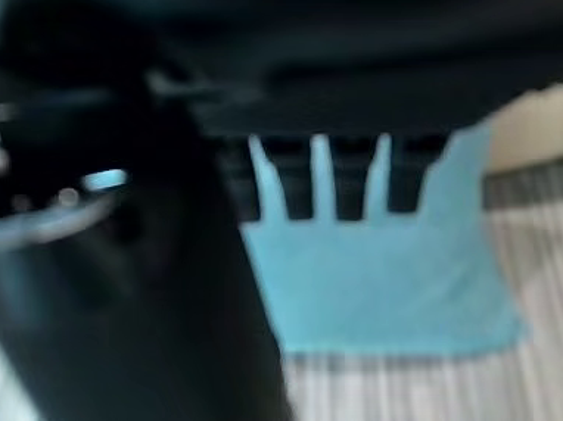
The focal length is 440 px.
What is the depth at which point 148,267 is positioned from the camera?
0.069 m

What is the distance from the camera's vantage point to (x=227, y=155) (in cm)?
11.7

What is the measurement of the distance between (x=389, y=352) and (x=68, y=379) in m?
0.510

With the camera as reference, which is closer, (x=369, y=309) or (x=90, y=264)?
(x=90, y=264)

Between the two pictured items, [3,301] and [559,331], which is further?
[559,331]

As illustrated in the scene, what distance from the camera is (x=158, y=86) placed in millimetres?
65

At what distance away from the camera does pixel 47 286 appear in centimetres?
6.7

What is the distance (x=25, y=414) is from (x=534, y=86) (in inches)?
39.58

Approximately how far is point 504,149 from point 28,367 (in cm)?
51.3

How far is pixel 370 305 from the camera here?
19.25 inches

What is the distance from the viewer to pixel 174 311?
0.073 metres

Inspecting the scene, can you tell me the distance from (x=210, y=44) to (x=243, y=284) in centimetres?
4.4

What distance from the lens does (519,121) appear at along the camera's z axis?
43.8cm

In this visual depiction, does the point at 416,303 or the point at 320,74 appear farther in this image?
the point at 416,303

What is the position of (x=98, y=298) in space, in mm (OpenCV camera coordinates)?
(-26, 13, 69)

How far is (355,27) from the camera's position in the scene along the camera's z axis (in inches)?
2.04

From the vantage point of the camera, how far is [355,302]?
0.489 m

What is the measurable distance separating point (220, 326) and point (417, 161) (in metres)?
0.061

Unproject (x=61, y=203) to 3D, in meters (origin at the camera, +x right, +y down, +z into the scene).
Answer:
(-0.032, -0.001, 0.072)

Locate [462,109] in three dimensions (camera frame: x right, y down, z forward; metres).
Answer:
(0.027, -0.015, 0.065)
